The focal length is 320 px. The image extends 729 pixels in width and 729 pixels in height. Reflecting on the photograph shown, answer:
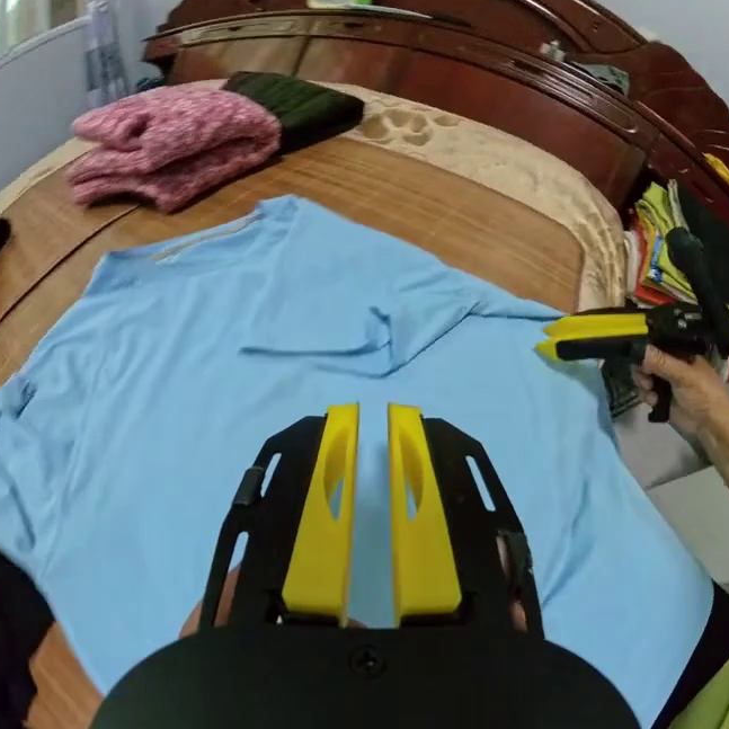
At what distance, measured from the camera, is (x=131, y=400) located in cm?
26.5

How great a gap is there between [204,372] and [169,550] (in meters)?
0.168

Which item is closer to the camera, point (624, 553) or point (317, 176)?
point (624, 553)

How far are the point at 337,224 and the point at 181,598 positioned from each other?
0.449 meters

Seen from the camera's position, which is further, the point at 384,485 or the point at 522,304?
the point at 522,304

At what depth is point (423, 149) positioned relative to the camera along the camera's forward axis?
663 millimetres

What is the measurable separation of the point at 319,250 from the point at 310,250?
0.011 m

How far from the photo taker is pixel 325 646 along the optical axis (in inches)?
1.61

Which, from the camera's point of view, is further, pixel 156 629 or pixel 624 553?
pixel 624 553

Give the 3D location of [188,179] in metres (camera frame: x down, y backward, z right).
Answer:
(-0.309, -0.430, -0.279)

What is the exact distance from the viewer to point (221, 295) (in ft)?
1.134

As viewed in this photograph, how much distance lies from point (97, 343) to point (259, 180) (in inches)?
15.77

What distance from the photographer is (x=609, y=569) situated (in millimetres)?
220

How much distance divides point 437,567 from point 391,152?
2.615ft

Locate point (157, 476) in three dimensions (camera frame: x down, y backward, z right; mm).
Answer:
(90, -230, -182)

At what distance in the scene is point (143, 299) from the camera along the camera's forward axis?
0.329 m

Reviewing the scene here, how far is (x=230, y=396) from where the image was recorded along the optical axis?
0.926 feet

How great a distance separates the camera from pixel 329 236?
40.4cm

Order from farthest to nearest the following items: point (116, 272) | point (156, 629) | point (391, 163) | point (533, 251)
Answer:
point (391, 163)
point (533, 251)
point (116, 272)
point (156, 629)

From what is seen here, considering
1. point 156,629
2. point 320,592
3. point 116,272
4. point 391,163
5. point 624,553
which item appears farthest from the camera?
point 391,163

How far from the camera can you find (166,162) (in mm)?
374

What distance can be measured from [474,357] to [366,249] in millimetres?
192

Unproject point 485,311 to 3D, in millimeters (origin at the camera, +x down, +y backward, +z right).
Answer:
(-68, -372, 146)
